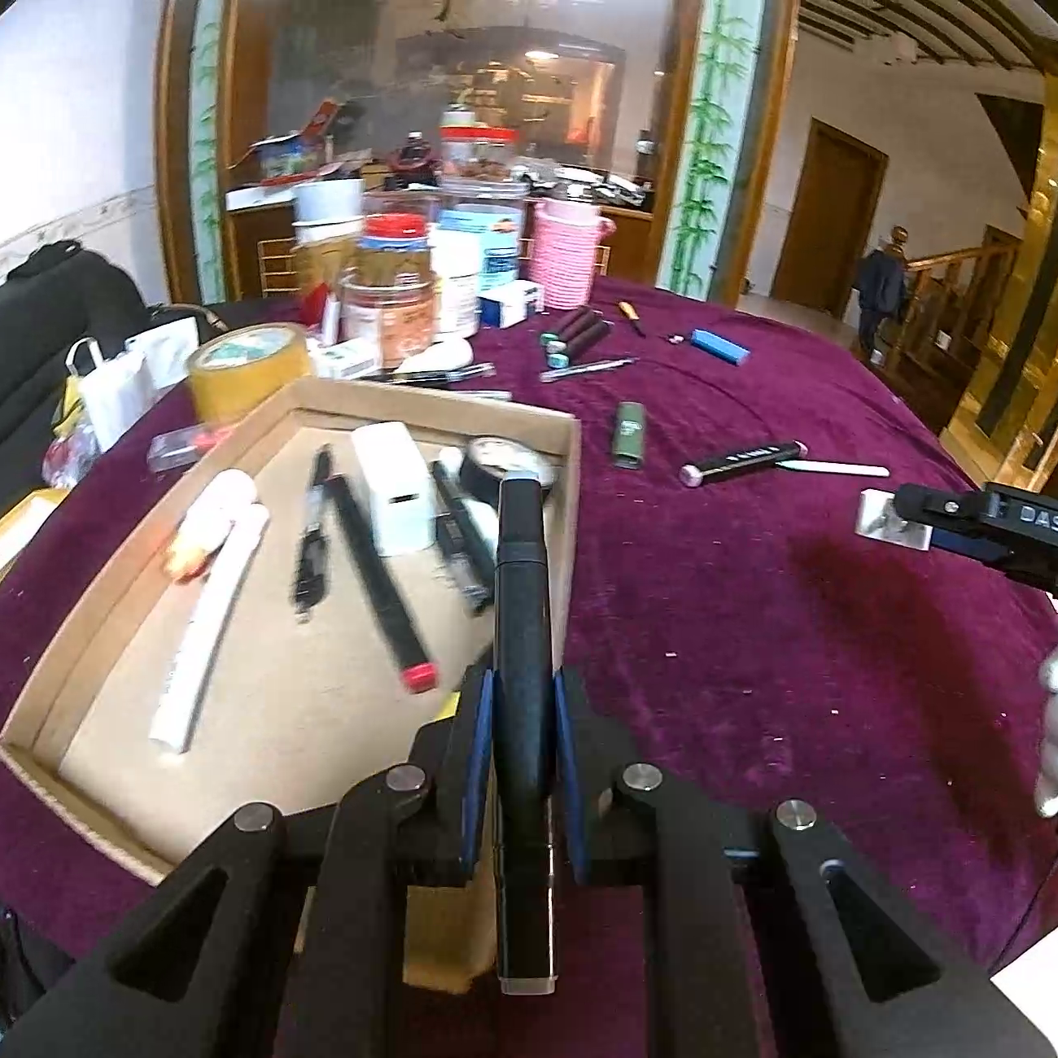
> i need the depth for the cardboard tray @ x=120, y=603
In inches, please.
7.3 inches.
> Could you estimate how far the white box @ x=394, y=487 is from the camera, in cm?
22.7 centimetres.
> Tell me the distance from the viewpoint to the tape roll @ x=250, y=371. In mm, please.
313 millimetres.
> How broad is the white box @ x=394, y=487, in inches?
1.2 inches.
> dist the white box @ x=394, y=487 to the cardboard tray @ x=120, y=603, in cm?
15.3 centimetres.
